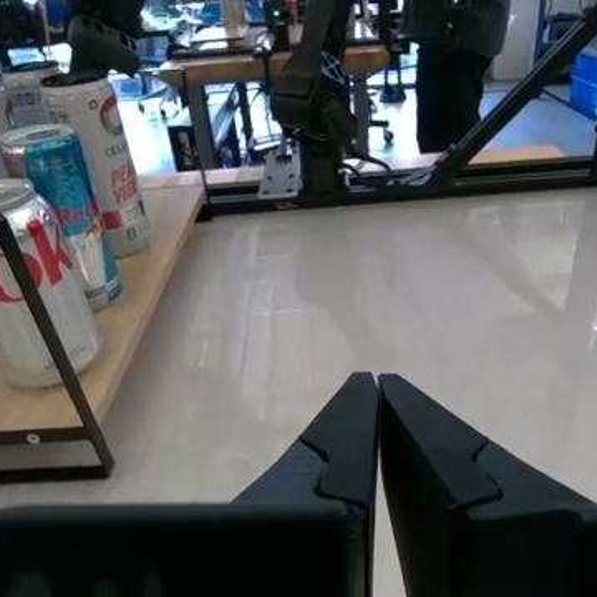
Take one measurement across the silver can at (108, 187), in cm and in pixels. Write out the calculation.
Physical size ≈ 15.5 cm
Endpoints: (70, 73), (130, 252)
Size in the image = √((130 − 70)² + (252 − 73)²) = 189 px
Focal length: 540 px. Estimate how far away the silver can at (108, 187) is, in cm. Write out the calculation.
Distance from the camera = focal length × physical size ÷ size in the image = 540 × 15.5 ÷ 189 = 44.3 cm
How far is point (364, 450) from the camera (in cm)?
7.2
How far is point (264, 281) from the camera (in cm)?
54.2
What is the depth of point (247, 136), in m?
2.457
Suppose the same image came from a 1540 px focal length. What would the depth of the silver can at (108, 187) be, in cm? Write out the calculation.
Distance from the camera = focal length × physical size ÷ size in the image = 1540 × 15.5 ÷ 189 = 126.3 cm
